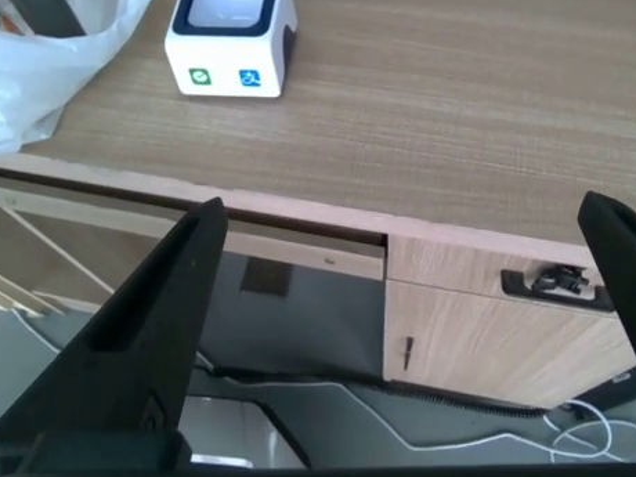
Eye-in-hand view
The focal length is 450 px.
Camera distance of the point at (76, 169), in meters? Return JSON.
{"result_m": 0.423}
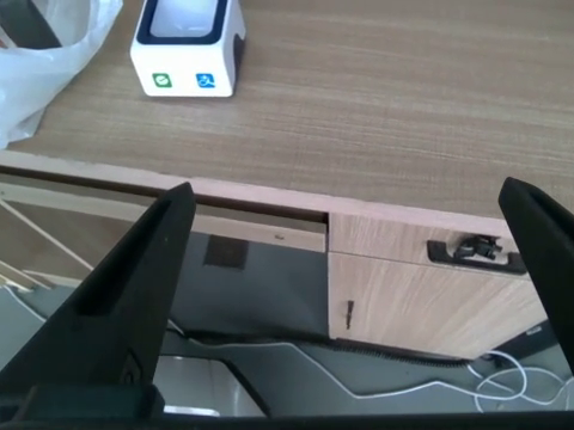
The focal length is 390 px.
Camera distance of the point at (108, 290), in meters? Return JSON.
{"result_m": 0.086}
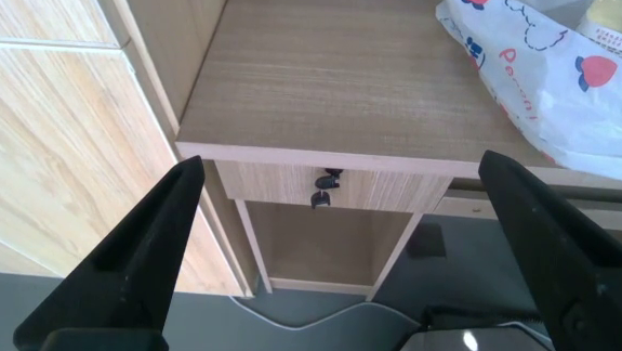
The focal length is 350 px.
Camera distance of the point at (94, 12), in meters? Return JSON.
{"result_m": 0.257}
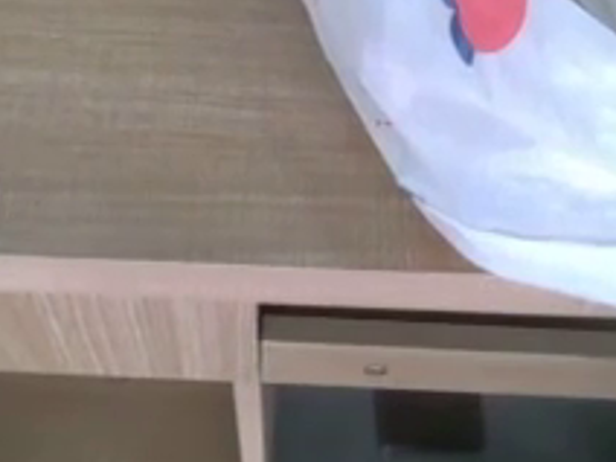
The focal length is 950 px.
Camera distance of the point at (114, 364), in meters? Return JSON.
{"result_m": 0.460}
